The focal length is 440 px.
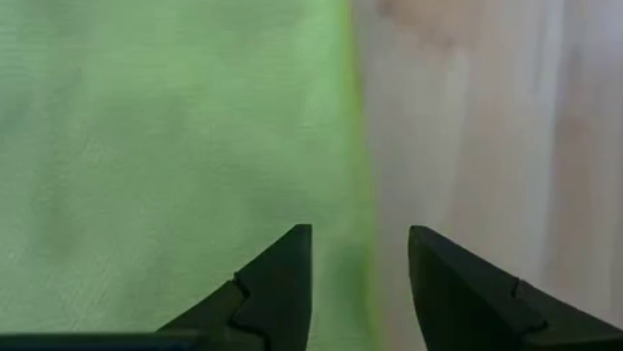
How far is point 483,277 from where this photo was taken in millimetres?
75

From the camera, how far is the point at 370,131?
14.2 cm

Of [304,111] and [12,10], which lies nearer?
[12,10]

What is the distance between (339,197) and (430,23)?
72 mm

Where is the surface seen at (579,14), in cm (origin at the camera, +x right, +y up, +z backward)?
(11.7, 7.1, -18.6)

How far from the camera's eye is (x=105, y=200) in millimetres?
111

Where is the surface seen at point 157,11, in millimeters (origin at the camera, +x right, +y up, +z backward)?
(-42, 45, -119)

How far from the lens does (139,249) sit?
4.48 inches

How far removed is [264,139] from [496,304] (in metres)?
0.081

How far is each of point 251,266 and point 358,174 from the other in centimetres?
6.6

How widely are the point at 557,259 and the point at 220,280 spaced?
133mm

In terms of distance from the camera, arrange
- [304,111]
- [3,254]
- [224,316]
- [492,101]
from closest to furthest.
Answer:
[224,316] < [3,254] < [304,111] < [492,101]

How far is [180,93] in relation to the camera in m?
0.120

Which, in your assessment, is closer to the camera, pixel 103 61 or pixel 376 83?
pixel 103 61

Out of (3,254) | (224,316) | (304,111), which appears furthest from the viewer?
(304,111)

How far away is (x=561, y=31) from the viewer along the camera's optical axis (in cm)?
18.1

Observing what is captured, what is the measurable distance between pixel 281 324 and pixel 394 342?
86 mm

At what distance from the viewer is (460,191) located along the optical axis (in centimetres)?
15.5

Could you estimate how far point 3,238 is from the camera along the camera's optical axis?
103 millimetres

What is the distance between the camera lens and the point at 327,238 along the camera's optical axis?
13.4 cm

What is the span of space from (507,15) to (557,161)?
0.062 m

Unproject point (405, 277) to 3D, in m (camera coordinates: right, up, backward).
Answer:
(0.031, -0.034, -0.144)

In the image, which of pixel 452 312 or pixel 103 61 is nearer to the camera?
pixel 452 312
